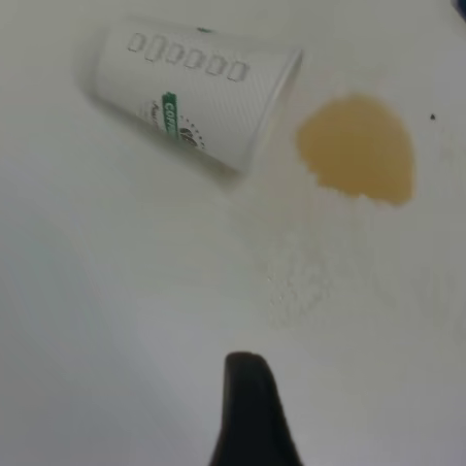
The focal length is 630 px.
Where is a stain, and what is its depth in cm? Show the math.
Location: (355, 147)
Edges: (296, 133), (415, 156)
Span in pixels = √((415 − 296)² + (156 − 133)²) = 121 px
True span ≈ 9.0 cm
Depth = focal length × true span ÷ span in pixels = 630 × 9.0 ÷ 121 = 46.9 cm
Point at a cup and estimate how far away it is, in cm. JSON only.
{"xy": [193, 93], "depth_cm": 40.4}
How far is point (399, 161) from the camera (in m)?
0.477
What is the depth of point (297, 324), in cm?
44.6
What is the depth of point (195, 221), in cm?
46.2
